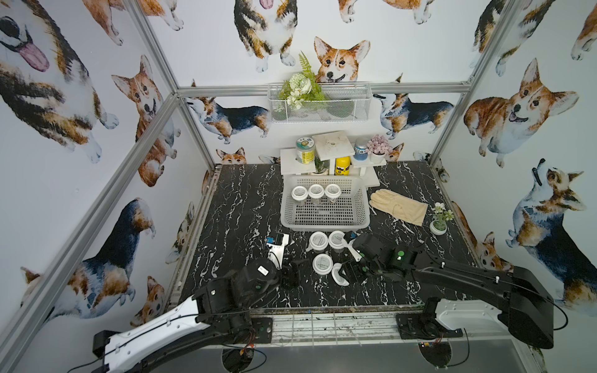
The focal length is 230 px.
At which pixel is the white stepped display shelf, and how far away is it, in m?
(329, 147), 0.987 m
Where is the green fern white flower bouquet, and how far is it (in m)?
(301, 88), 0.802 m
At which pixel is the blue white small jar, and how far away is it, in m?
(360, 153), 0.998 m
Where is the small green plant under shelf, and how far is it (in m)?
(321, 166), 1.119 m
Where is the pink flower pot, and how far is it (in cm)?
(377, 147), 94.3 cm
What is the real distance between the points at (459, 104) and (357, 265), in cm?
83.1
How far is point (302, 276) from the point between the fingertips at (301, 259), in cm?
7.0
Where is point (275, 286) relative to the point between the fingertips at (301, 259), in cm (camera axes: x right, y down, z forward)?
-5.7, 3.2, -11.2
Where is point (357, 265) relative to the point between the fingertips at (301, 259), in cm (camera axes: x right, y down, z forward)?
17.1, 2.4, 1.7
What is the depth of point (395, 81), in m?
0.95
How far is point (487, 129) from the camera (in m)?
0.90
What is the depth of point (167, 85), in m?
0.90
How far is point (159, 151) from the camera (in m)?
0.84
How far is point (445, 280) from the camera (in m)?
0.51
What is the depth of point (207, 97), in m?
0.98
